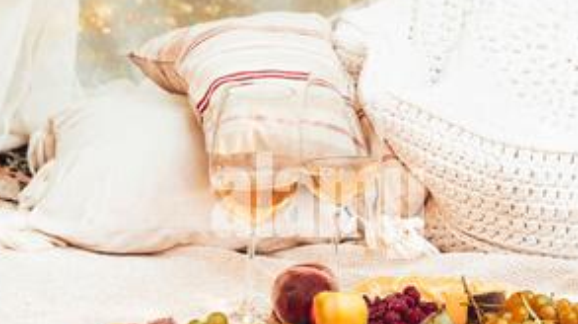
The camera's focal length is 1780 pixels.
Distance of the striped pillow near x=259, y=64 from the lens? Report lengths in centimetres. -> Measured from the camera, the striped pillow near x=259, y=64 is 229.9 centimetres away.
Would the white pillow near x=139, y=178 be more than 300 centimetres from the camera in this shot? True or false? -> false
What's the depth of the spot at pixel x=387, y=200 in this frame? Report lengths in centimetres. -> The distance between the lens and the spot at pixel x=387, y=200 is 227.0 centimetres.
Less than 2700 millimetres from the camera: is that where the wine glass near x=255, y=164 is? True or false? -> true
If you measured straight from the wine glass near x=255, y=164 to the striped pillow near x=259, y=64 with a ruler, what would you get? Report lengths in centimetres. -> The real-world distance between the wine glass near x=255, y=164 and the striped pillow near x=259, y=64 is approximately 44.7 centimetres.
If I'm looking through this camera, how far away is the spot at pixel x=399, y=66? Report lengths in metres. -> The spot at pixel x=399, y=66 sits 2.255 metres from the camera.
